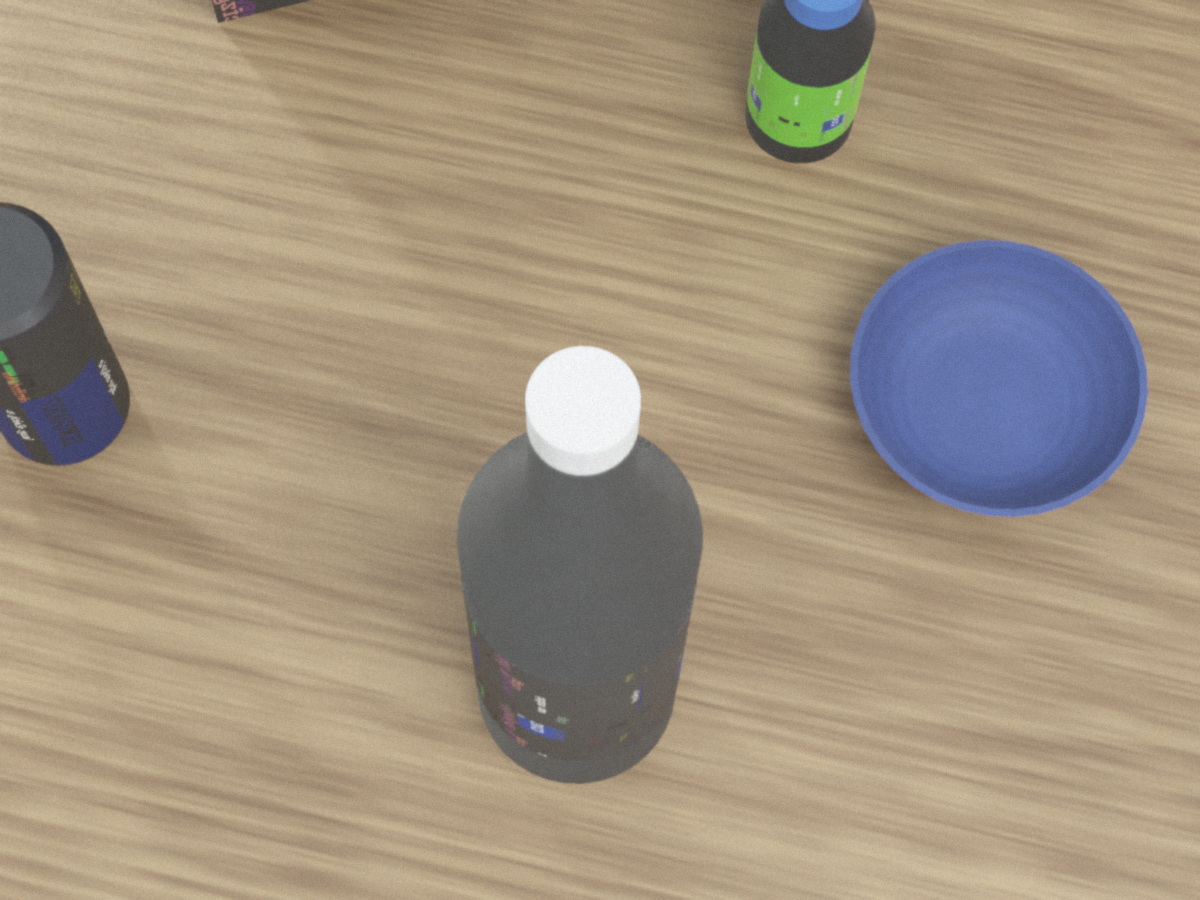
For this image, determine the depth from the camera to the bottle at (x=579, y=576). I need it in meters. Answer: 0.682 metres
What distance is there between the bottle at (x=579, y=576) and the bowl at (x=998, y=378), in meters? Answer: 0.312 metres
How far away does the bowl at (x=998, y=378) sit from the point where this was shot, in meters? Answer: 0.938 metres
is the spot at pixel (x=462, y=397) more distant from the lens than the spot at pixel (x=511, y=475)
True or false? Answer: true
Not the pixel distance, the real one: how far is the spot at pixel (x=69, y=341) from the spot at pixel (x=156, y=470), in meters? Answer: 0.102 metres
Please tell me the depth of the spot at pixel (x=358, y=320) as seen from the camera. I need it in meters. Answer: 0.947 metres
